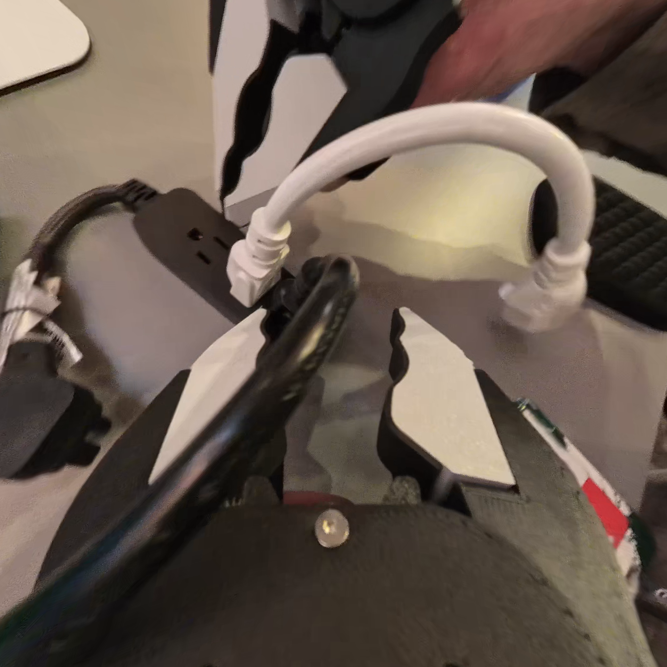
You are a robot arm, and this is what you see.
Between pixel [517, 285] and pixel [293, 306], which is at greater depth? pixel [517, 285]
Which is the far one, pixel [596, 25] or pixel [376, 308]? pixel [376, 308]
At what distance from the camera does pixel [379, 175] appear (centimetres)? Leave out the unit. 22.3
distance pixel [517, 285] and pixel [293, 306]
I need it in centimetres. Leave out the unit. 11.8
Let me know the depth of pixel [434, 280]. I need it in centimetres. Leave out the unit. 21.2
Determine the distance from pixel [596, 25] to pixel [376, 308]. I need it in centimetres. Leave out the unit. 14.7
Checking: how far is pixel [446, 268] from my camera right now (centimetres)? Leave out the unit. 21.8
